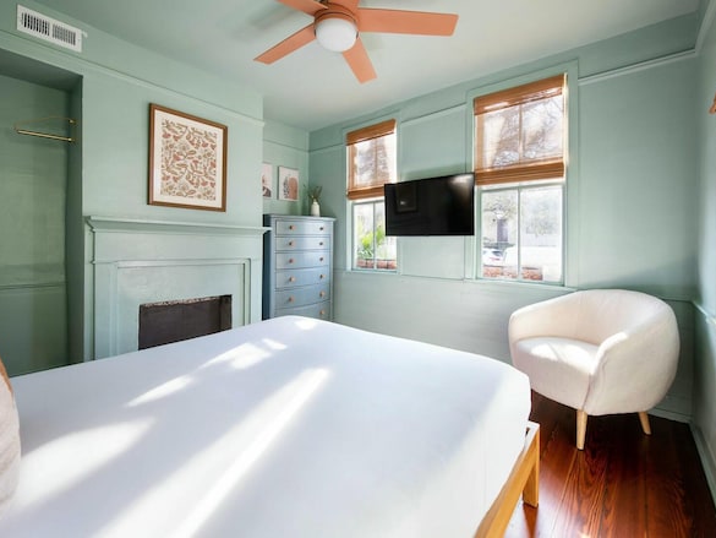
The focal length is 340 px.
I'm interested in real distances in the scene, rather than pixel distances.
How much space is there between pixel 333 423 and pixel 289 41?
225cm

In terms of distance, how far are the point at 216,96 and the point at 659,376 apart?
389cm

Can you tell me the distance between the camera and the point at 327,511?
639 mm

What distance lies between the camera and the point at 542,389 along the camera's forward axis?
2132mm

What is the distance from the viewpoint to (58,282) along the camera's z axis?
2700 mm

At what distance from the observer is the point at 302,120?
4208 millimetres

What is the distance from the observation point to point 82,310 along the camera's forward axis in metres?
2.49

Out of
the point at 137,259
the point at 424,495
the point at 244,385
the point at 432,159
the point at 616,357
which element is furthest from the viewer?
the point at 432,159

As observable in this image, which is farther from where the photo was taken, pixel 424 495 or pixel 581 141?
pixel 581 141

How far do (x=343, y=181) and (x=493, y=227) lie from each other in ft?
6.26

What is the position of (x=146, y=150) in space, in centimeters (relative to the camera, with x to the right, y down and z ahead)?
(-166, -93, 273)

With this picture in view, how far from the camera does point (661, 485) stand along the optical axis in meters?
1.64

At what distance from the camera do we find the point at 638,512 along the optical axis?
4.87 ft

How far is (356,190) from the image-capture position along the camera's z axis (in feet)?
13.3

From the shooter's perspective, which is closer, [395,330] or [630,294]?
[630,294]

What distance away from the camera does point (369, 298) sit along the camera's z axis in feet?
13.2

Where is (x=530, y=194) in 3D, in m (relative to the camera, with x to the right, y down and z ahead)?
(1.48, -0.64, 2.93)

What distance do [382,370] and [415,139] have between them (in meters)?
2.84

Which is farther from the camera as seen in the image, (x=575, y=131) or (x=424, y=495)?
(x=575, y=131)

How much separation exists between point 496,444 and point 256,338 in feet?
3.92

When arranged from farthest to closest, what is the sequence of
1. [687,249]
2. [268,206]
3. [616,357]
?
[268,206] > [687,249] > [616,357]

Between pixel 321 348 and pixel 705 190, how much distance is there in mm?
2443

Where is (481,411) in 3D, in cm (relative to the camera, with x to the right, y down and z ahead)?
(38, 44, 106)
